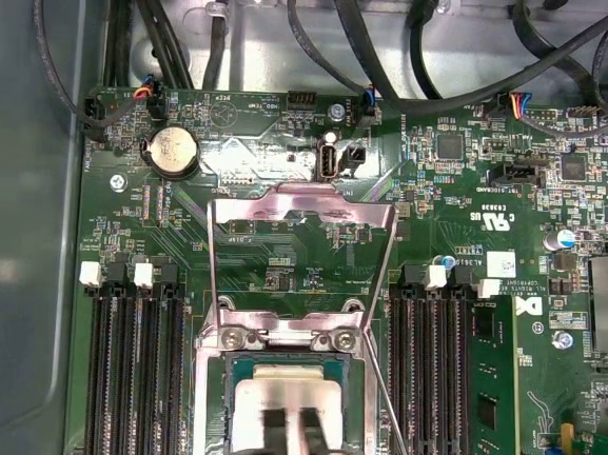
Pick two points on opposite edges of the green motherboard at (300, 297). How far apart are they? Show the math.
Real span: about 22.6 cm
Edges: (75, 297), (599, 297)
Span in pixels = 599 - 75 = 524 px
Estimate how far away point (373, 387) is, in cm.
17.4
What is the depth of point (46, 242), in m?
0.158
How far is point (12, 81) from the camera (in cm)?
13.3
